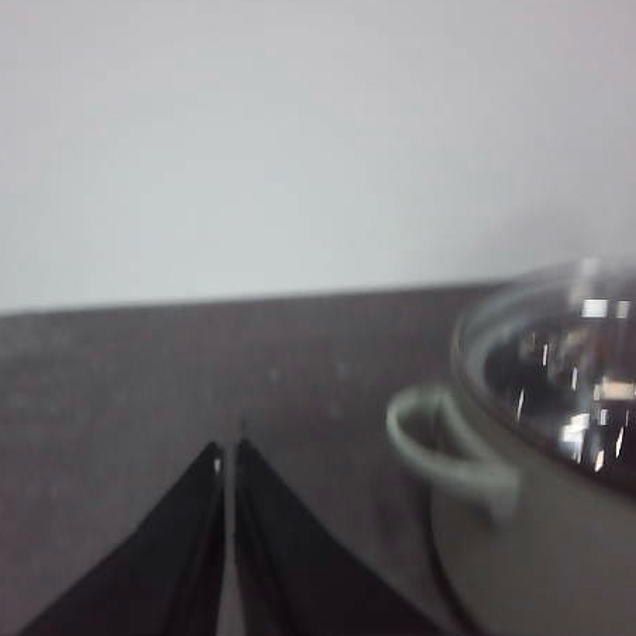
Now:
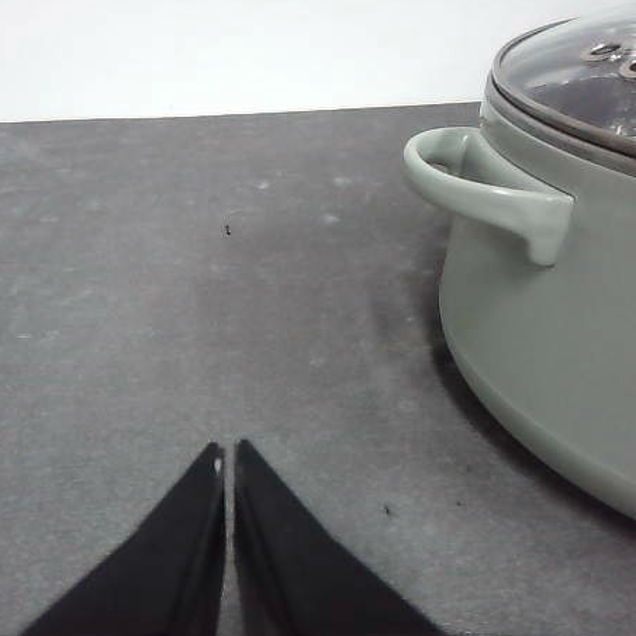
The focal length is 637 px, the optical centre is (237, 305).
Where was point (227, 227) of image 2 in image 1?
[241, 420]
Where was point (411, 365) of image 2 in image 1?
[411, 575]
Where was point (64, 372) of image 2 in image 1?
hidden
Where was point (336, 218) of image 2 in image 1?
[340, 411]
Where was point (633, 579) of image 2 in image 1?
out of view
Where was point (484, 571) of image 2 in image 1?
out of view
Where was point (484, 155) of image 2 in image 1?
[452, 417]
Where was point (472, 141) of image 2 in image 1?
[442, 403]
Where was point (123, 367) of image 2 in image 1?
hidden
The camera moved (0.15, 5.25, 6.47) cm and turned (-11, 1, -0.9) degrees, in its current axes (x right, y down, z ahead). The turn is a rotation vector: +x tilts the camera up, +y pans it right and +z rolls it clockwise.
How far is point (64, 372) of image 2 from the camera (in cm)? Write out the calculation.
Same point in image 1: hidden, so can't triangulate
Depth ≈ 34.2 cm
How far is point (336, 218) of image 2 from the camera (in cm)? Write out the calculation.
Same point in image 1: (340, 411)
Lens distortion: small
With the camera's turn undone = (340, 411) rotated by (11, -1, 0.9) degrees = (327, 289)
Disparity in y = 289 − 218 = 71 px
Pixels from centre = 289 − 305 = -16 px
Depth = (focal length × move down − pixels from centre × move ahead) ÷ disparity = (637 × 5.25 − (-16) × 6.47) ÷ 71 = (3344.25 − (-103.52)) ÷ 71 = 3447.77 ÷ 71 = 48.6 cm
